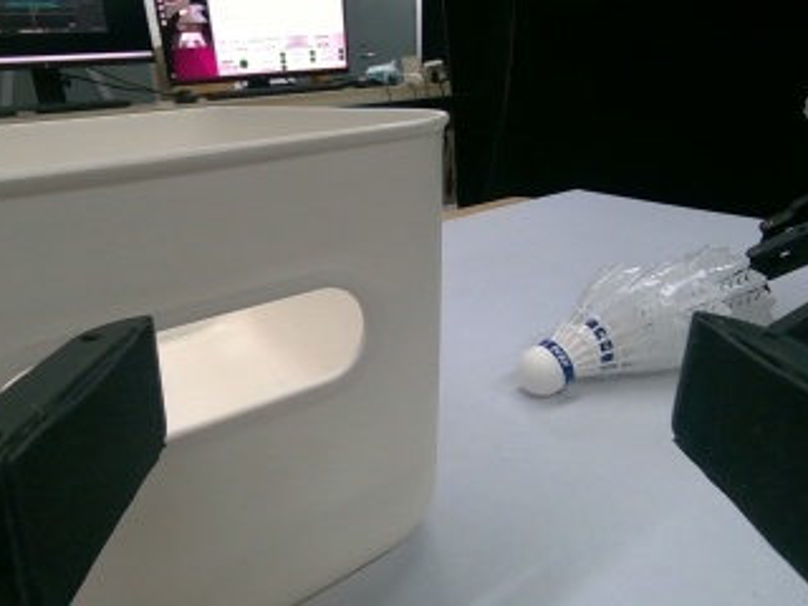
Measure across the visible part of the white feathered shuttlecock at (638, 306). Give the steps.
True size ≈ 5.5 cm
Edges: (630, 268), (653, 369)
Size in the image = √((653 - 630)² + (369 - 268)²) = 104 px
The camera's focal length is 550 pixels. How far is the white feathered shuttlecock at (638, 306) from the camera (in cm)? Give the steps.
Distance from the camera = focal length × true size / size in the image = 550 × 5.5 / 104 = 29.1 cm
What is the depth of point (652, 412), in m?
0.266
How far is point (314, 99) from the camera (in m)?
1.610
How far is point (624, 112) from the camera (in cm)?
122.5
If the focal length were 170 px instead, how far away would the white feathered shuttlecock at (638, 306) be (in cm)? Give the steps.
Distance from the camera = focal length × true size / size in the image = 170 × 5.5 / 104 = 9.0 cm
